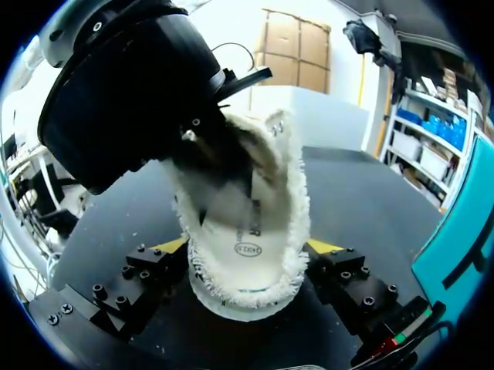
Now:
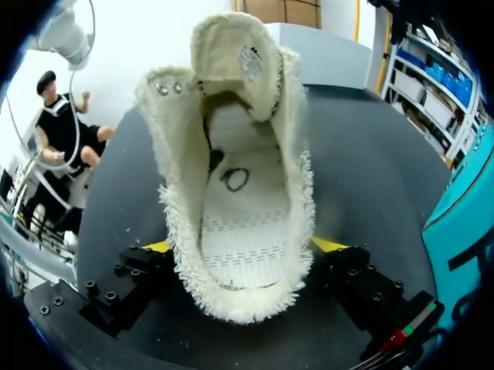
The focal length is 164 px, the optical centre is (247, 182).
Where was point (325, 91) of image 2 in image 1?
[326, 152]
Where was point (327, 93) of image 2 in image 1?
[328, 154]
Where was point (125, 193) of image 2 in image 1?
[137, 204]
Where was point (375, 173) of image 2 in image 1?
[366, 218]
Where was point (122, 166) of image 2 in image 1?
[137, 183]
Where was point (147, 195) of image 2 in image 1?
[159, 211]
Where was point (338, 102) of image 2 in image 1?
[336, 162]
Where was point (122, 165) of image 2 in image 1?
[137, 182]
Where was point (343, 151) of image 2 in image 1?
[337, 200]
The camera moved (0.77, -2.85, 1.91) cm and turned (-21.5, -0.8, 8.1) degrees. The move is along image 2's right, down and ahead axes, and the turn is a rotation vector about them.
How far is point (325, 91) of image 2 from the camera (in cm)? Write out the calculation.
Same point in image 1: (326, 152)
Lens distortion: too large to triangulate
Estimated depth ≈ 28.3 cm
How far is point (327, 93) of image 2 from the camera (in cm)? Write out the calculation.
Same point in image 1: (328, 154)
Lens distortion: too large to triangulate
Estimated depth ≈ 27.6 cm
